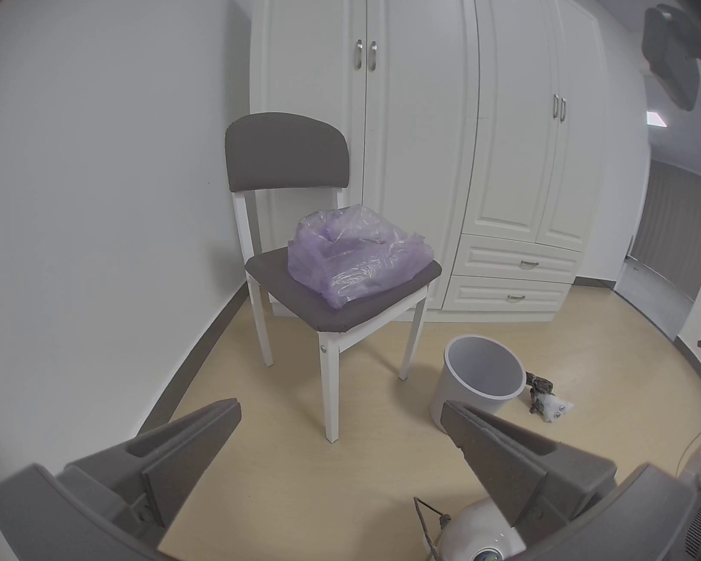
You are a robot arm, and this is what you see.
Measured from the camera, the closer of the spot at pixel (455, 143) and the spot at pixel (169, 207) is the spot at pixel (169, 207).
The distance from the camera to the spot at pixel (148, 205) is 471mm.
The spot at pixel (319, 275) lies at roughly 344mm from the camera.
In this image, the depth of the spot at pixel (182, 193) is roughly 617mm.
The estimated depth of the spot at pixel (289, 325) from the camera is 978mm.
